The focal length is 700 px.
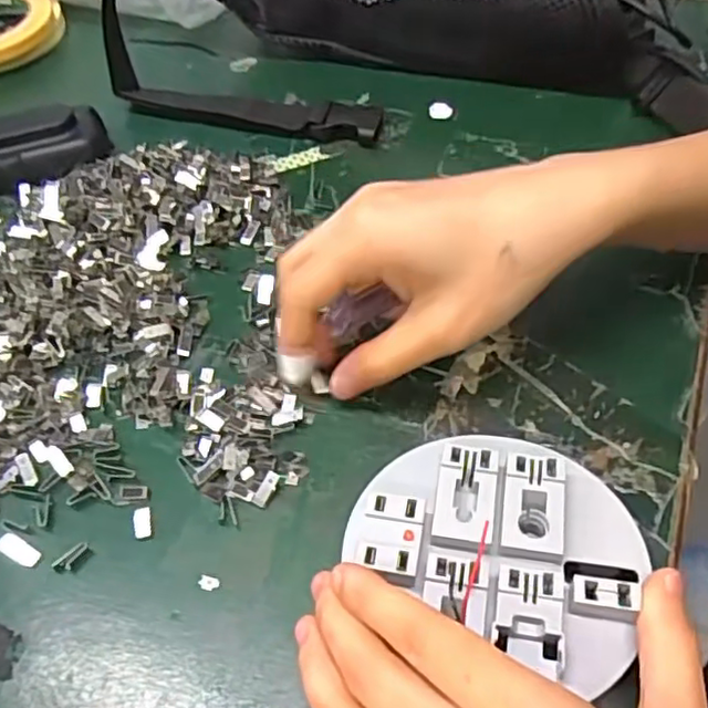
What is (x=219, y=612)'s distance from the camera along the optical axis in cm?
24.5

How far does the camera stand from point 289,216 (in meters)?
0.38

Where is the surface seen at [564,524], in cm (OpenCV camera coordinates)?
(7.3, 6.0, 24.0)

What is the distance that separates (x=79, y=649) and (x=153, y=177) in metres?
0.25

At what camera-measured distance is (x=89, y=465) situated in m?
0.28

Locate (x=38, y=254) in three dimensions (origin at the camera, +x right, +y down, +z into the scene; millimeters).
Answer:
(-157, -49, 349)

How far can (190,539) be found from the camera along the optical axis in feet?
0.86

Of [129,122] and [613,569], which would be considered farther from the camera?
[129,122]

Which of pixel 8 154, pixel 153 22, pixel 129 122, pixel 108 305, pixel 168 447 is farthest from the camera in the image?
pixel 153 22

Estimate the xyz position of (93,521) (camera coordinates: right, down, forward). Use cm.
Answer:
(-10.2, 6.6, 26.7)

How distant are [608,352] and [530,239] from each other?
8.9 centimetres

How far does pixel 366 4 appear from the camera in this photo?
1.478 feet

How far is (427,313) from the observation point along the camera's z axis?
0.26 metres

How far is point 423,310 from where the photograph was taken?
26.3 cm

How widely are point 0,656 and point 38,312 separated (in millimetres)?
161

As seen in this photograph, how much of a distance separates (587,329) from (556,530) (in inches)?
4.64

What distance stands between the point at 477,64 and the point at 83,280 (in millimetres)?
277

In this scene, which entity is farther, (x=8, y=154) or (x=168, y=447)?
(x=8, y=154)

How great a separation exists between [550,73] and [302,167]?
0.543ft

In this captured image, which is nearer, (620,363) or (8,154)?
(620,363)

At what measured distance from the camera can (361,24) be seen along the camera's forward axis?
0.46 metres

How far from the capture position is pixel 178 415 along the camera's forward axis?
0.979 feet

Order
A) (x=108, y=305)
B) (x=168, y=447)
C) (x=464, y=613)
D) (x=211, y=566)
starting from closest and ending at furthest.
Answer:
(x=464, y=613), (x=211, y=566), (x=168, y=447), (x=108, y=305)
